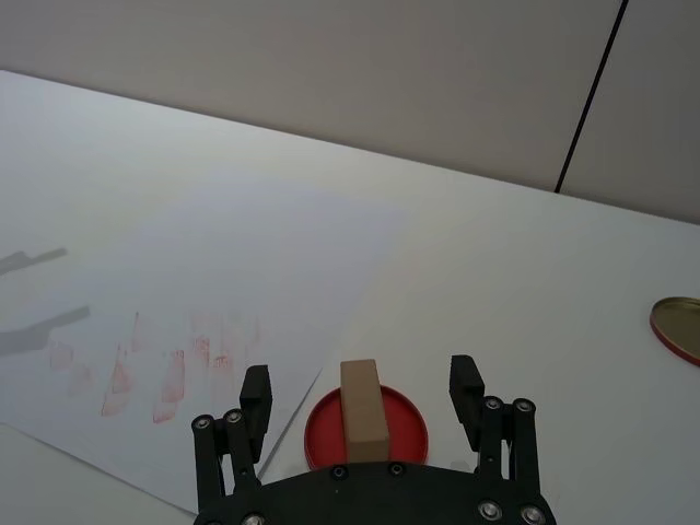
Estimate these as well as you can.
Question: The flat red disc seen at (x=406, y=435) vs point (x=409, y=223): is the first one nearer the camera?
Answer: yes

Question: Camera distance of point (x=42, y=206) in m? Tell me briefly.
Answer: Point (x=42, y=206) sits 0.398 m from the camera.

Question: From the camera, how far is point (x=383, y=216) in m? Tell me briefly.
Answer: The camera depth at point (x=383, y=216) is 0.402 m.

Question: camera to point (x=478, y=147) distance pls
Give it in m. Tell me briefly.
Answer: Measured from the camera, point (x=478, y=147) is 0.451 m away.

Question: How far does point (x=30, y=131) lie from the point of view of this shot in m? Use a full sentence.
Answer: From where the picture was taken, point (x=30, y=131) is about 0.519 m away.

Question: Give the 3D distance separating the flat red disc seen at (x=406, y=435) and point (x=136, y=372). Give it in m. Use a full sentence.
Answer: The distance of the flat red disc seen at (x=406, y=435) from point (x=136, y=372) is about 0.168 m.

